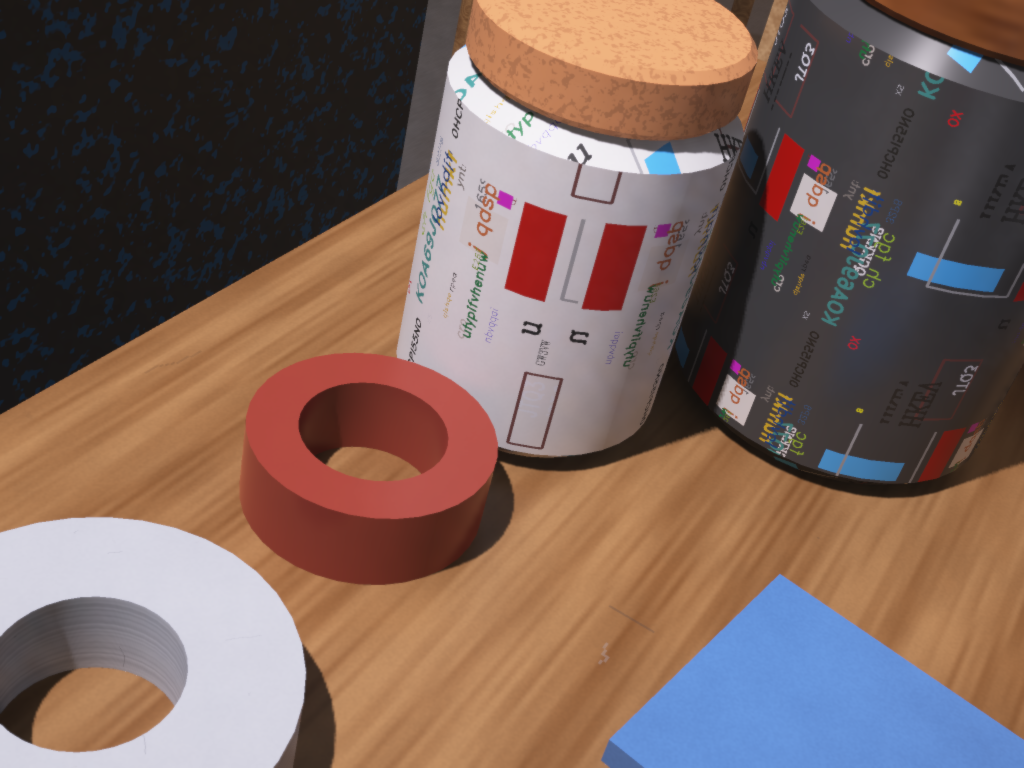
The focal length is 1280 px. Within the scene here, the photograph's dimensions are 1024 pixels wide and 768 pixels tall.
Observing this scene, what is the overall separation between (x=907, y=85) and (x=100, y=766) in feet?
0.646

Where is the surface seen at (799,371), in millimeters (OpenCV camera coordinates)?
(68, -3, 301)

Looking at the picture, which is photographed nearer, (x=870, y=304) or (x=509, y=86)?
(x=509, y=86)

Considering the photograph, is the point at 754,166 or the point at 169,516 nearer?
the point at 169,516

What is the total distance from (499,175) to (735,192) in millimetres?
75

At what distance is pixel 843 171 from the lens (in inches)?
10.83

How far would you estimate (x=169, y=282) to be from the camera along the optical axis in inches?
21.64

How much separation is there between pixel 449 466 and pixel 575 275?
4.8cm

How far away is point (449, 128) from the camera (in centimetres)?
26.9

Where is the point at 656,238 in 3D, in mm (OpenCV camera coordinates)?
(30, -30, 265)

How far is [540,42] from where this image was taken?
0.804 feet

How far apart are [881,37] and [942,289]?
0.057 m

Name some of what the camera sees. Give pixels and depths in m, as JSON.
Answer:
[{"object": "jar", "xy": [573, 209], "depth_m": 0.257}]

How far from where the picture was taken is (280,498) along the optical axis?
25.5cm

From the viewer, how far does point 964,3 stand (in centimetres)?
25.0

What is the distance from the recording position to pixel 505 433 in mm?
293

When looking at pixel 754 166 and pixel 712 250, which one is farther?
pixel 712 250

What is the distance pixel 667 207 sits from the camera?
26.1 centimetres
